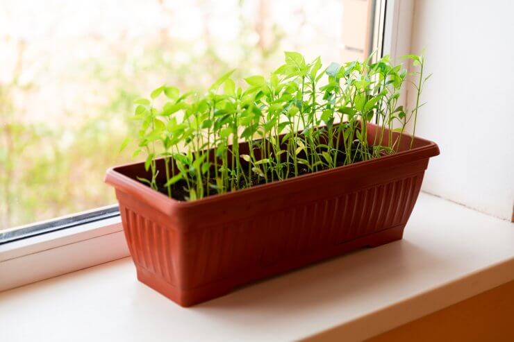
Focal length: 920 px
Question: Measure the planter rim located at 176,204 for me, longest side. Answer in a sentence.
Answer: My estimate is 14.8 inches.

Question: Give me the range from the camera to the planter rim located at 176,204. Tell me briefly.
Answer: Estimated at 38.3 inches.

